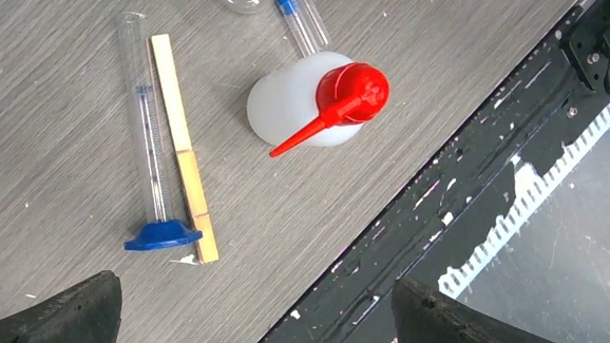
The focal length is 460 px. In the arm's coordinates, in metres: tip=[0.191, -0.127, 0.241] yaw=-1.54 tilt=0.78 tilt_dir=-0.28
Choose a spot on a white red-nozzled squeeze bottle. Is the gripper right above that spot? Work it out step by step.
White red-nozzled squeeze bottle: pixel (323, 95)
Where the gripper would land: (177, 211)
Gap right in the image ≈ 0.071 m
Gap up in the image ≈ 0.076 m
Image right, in the arm's axes = (cos(yaw), sin(yaw)) = (cos(-1.54), sin(-1.54)) = (0.031, -1.000)
Image up, in the arm's axes = (-sin(yaw), cos(yaw)) = (1.000, 0.031)
Move = gap right × image right + gap up × image up = 0.071 × (0.031, -1.000) + 0.076 × (1.000, 0.031) = (0.078, -0.069) m
New position = tip + move = (0.191, -0.127) + (0.078, -0.069) = (0.269, -0.196) m
Length of the move = √(0.078² + (-0.069)²) = 0.104 m
Lined up (within 0.02 m)? 0.104 ≥ 0.02, so no
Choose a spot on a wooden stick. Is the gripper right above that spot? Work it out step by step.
Wooden stick: pixel (208, 253)
Where the gripper would land: (177, 211)
Gap right in the image ≈ 0.022 m
Gap up in the image ≈ -0.034 m
Image right, in the arm's axes = (cos(yaw), sin(yaw)) = (cos(-1.54), sin(-1.54)) = (0.031, -1.000)
Image up, in the arm's axes = (-sin(yaw), cos(yaw)) = (1.000, 0.031)
Move = gap right × image right + gap up × image up = 0.022 × (0.031, -1.000) + (-0.034) × (1.000, 0.031) = (-0.033, -0.023) m
New position = tip + move = (0.191, -0.127) + (-0.033, -0.023) = (0.158, -0.150) m
Length of the move = √((-0.033)² + (-0.023)²) = 0.040 m
Lined up (within 0.02 m)? 0.040 ≥ 0.02, so no
